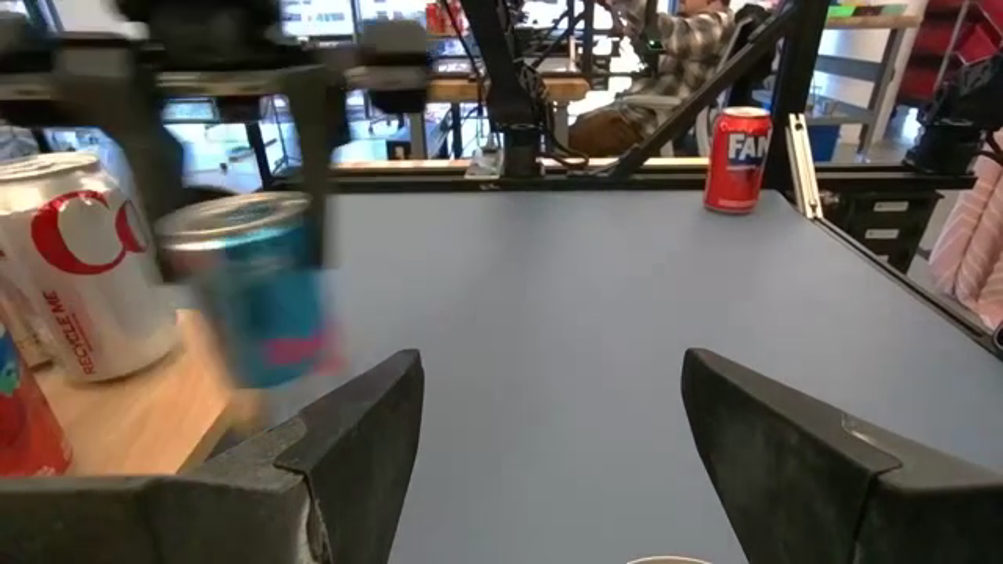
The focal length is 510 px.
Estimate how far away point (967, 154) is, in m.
0.75
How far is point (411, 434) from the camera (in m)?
0.10
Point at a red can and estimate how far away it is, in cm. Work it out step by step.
Location: (740, 143)
Edges: (729, 213), (745, 107)
Apparent size = √((745 − 729)² + (213 − 107)²) = 107 px
Actual size ≈ 12.9 cm
Depth = focal length × actual size ÷ apparent size = 510 × 12.9 ÷ 107 = 61.5 cm
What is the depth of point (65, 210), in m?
0.25
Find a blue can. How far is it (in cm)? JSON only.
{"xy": [235, 240], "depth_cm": 19.0}
